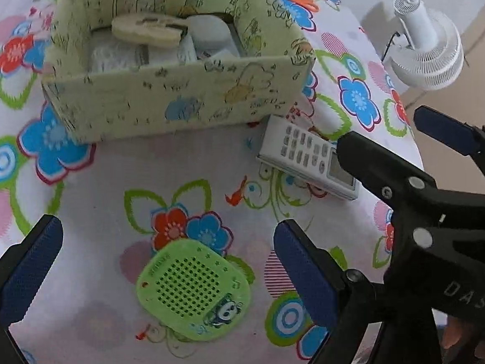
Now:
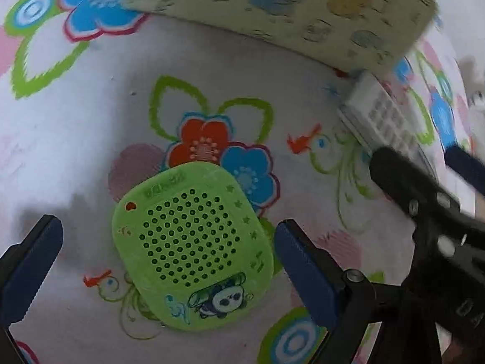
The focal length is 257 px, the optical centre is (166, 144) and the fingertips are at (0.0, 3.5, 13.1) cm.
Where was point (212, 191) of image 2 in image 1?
[189, 256]
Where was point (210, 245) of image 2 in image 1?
[201, 286]
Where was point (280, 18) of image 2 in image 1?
[192, 119]
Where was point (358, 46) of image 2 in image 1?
[257, 107]
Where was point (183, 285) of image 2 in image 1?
[196, 315]
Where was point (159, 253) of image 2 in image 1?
[174, 303]
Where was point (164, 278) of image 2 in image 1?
[183, 315]
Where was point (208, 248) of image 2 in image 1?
[201, 288]
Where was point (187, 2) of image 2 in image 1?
[122, 131]
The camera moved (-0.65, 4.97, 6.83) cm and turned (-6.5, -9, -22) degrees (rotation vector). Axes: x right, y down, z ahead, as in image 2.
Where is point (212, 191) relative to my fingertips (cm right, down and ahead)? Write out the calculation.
Same point in image 1: (189, 256)
Lens distortion: too large to triangulate
Depth by eye ~ 13.1 cm
Right of the camera = (x - centre x) * depth / focal length = (212 - 166) * 13.1 / 257 = 2.3 cm
Down from the camera = (y - centre y) * depth / focal length = (191 - 144) * 13.1 / 257 = 2.4 cm
Offset = (right, down, depth) - fingertips = (2.3, 2.4, 13.1) - (0.0, 3.5, 13.1) = (2.3, -1.1, 0.0) cm
Between the fingers? maybe
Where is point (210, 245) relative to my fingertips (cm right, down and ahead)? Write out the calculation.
Same point in image 1: (201, 286)
Lens distortion: too large to triangulate
Depth by eye ~ 12.4 cm
Right of the camera ~ 2.3 cm
Down from the camera ~ 5.2 cm
Offset = (right, down, depth) - fingertips = (2.3, 5.2, 12.4) - (0.0, 3.5, 13.1) = (2.3, 1.7, -0.7) cm
Between the fingers? maybe
